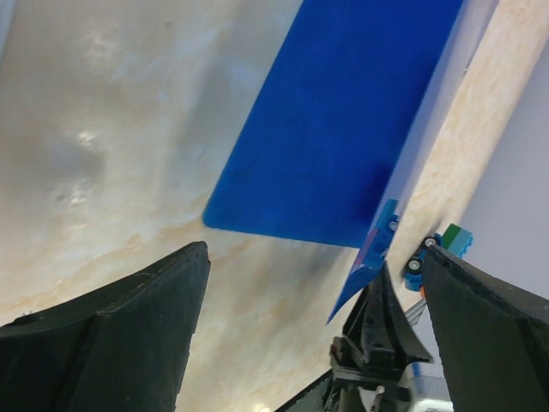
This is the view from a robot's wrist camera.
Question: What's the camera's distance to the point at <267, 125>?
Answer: 21.6 centimeters.

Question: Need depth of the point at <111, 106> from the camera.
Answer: 15.2 centimeters.

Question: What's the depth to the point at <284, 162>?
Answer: 24.3 centimeters.

